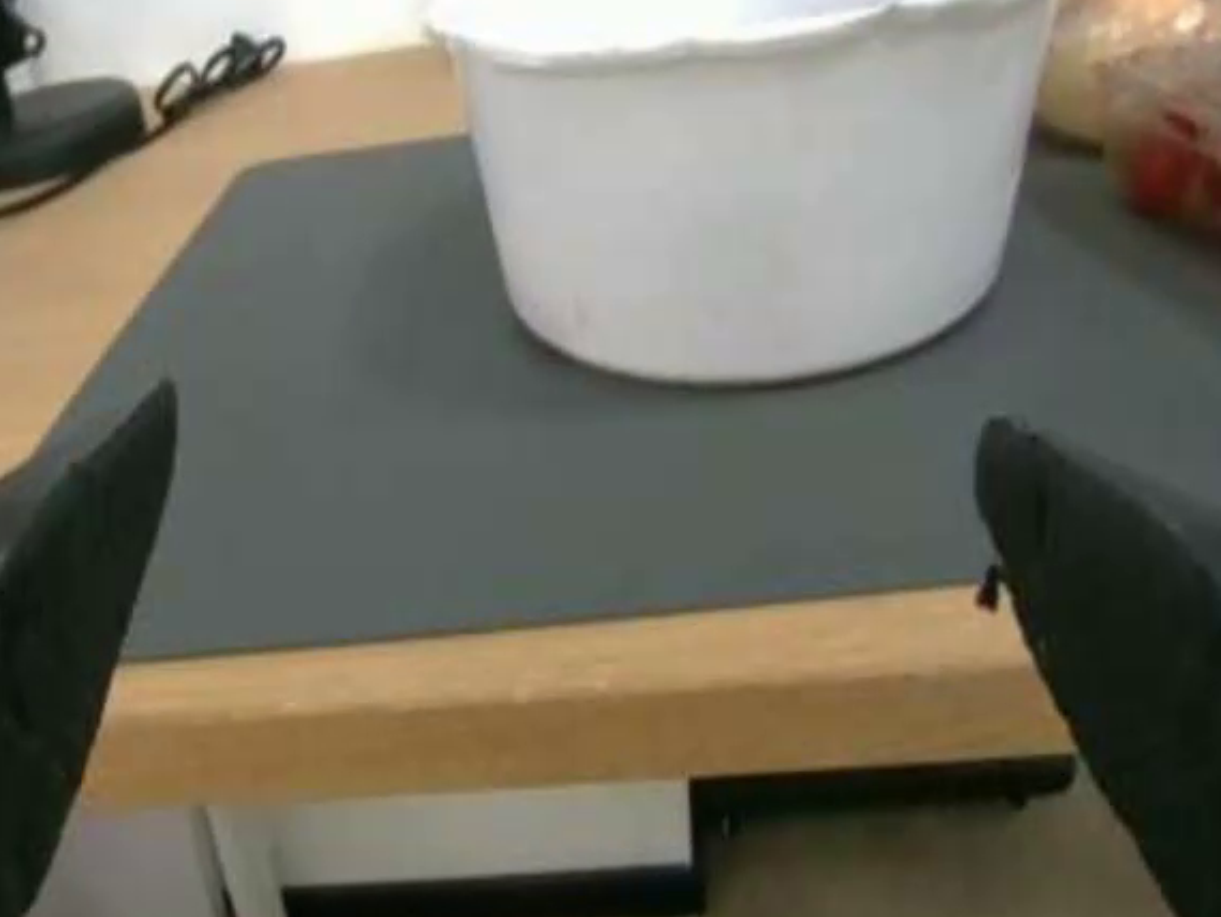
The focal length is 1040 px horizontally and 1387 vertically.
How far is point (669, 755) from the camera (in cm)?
27.3
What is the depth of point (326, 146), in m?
0.69
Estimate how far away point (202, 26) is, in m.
0.91
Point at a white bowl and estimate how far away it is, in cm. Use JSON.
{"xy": [752, 110], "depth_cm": 31.5}
